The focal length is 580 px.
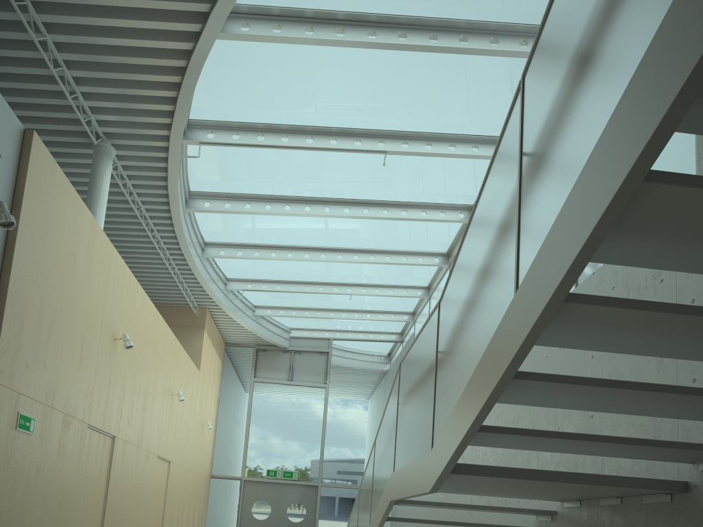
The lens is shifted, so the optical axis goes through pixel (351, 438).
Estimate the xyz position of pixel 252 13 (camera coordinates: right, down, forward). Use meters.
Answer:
(-0.92, -3.99, 5.47)

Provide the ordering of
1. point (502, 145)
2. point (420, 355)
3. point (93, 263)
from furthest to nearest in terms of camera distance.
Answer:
point (93, 263), point (420, 355), point (502, 145)

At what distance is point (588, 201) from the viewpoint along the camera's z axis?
171 centimetres

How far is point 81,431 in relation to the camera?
614 cm

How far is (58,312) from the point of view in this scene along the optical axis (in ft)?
17.6

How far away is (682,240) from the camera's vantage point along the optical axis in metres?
1.88

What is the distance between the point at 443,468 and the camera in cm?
323

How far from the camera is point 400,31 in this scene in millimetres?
5625

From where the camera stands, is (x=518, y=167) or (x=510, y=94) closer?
(x=518, y=167)

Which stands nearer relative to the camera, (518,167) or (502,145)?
(518,167)

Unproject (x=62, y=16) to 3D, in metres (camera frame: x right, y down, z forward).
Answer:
(-2.44, -3.56, 4.93)

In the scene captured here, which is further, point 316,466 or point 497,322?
point 316,466

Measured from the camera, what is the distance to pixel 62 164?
283 inches

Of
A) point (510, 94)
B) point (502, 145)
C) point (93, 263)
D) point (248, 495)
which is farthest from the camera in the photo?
point (248, 495)

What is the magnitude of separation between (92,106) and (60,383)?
297cm

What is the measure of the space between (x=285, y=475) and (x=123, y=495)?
740 cm

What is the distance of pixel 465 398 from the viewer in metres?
2.90

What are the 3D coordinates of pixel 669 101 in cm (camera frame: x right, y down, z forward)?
(73, -77, 134)

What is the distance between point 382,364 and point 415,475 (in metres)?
11.9

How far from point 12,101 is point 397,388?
494 centimetres

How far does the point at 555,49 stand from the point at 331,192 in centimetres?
701

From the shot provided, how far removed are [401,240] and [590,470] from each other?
675cm

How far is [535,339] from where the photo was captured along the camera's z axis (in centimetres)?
214
